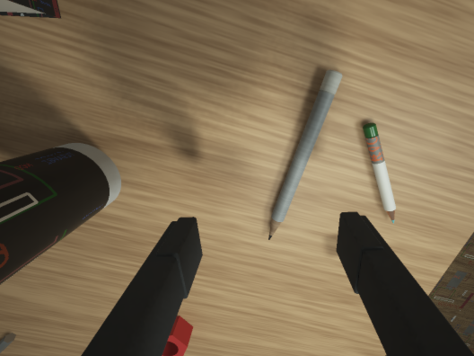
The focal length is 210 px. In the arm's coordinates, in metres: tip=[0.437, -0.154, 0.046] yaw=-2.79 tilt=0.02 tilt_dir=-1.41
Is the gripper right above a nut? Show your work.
Nut: pixel (179, 338)
Going straight down, the gripper lands at: (266, 181)
Error right in the image ≈ -0.096 m
Error up in the image ≈ -0.164 m
Image right, in the arm's axes = (cos(yaw), sin(yaw)) = (cos(-2.79), sin(-2.79)) = (-0.939, -0.344)
Image up, in the arm's axes = (-sin(yaw), cos(yaw)) = (0.344, -0.939)
Move = error right · image right + error up · image up = -0.096 · (-0.939, -0.344) + (-0.164) · (0.344, -0.939) = (0.034, 0.187) m
New position = tip + move = (0.437, -0.154) + (0.034, 0.187) = (0.471, 0.033) m
Length of the move = √(0.034² + 0.187²) = 0.190 m
Lined up (within 0.02 m)? 0.190 ≥ 0.02, so no
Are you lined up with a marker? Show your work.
Marker: pixel (305, 147)
Going straight down, the gripper lands at: (266, 181)
Error right in the image ≈ 0.031 m
Error up in the image ≈ 0.032 m
Image right, in the arm's axes = (cos(yaw), sin(yaw)) = (cos(-2.79), sin(-2.79)) = (-0.939, -0.344)
Image up, in the arm's axes = (-sin(yaw), cos(yaw)) = (0.344, -0.939)
Move = error right · image right + error up · image up = 0.031 · (-0.939, -0.344) + 0.032 · (0.344, -0.939) = (-0.018, -0.041) m
New position = tip + move = (0.437, -0.154) + (-0.018, -0.041) = (0.419, -0.195) m
Length of the move = √((-0.018)² + (-0.041)²) = 0.045 m
Lined up (within 0.02 m)? 0.045 ≥ 0.02, so no
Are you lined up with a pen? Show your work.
Pen: pixel (380, 168)
Going straight down, the gripper lands at: (266, 181)
Error right in the image ≈ 0.092 m
Error up in the image ≈ 0.011 m
Image right, in the arm's axes = (cos(yaw), sin(yaw)) = (cos(-2.79), sin(-2.79)) = (-0.939, -0.344)
Image up, in the arm's axes = (-sin(yaw), cos(yaw)) = (0.344, -0.939)
Move = error right · image right + error up · image up = 0.092 · (-0.939, -0.344) + 0.011 · (0.344, -0.939) = (-0.083, -0.042) m
New position = tip + move = (0.437, -0.154) + (-0.083, -0.042) = (0.354, -0.196) m
Length of the move = √((-0.083)² + (-0.042)²) = 0.093 m
Lined up (within 0.02 m)? 0.093 ≥ 0.02, so no
